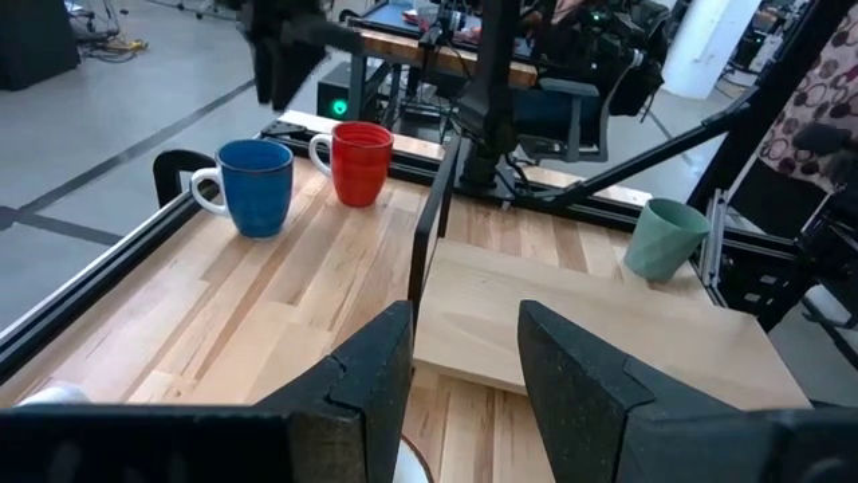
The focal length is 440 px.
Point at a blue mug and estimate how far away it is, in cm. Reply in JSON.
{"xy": [251, 175], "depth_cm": 48.9}
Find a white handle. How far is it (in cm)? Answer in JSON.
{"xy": [209, 173], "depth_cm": 50.7}
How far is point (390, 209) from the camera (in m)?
0.666
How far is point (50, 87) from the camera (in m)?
2.671
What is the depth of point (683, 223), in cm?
62.2
